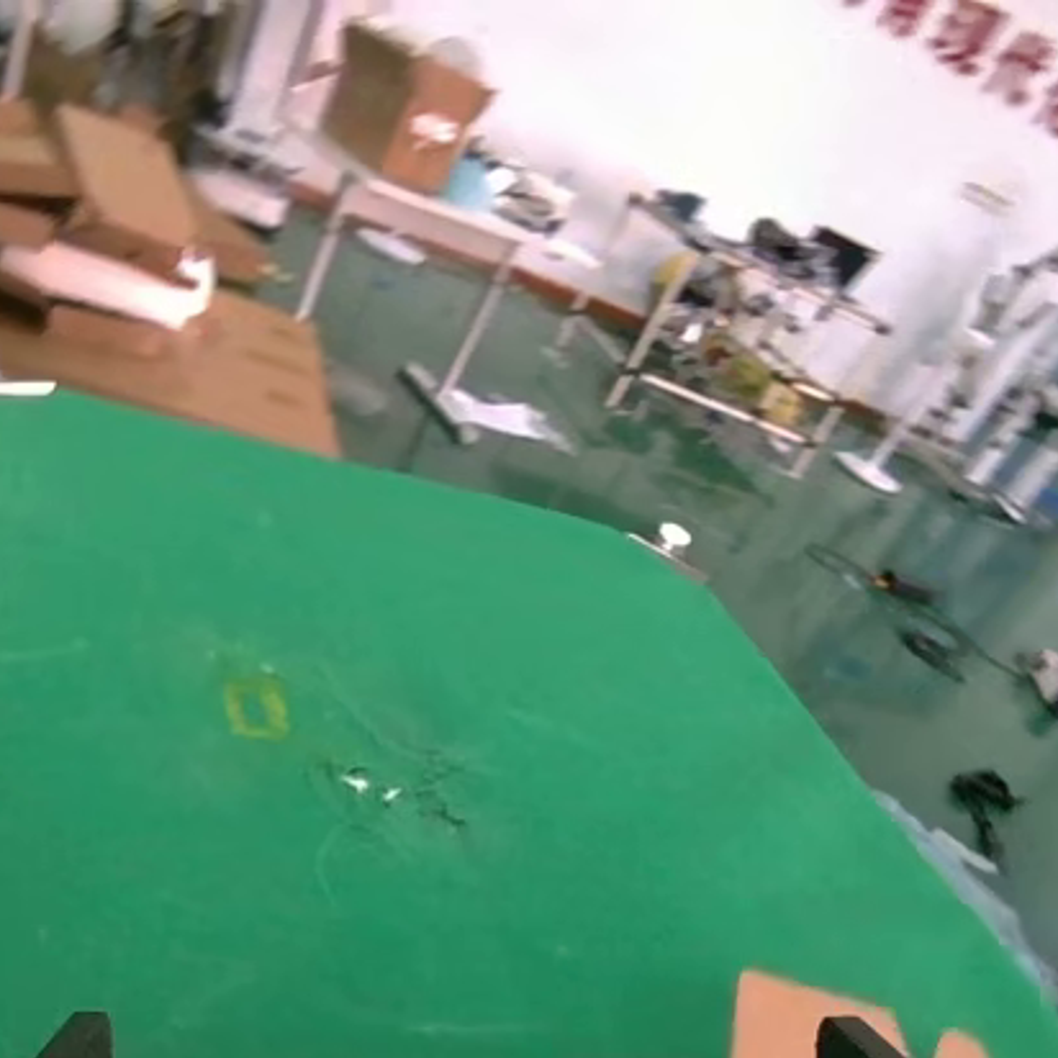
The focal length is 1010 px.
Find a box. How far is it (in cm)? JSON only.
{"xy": [401, 109], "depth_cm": 250.8}
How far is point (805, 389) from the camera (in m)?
4.52
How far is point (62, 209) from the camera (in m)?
1.49
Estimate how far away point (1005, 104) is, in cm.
450.2
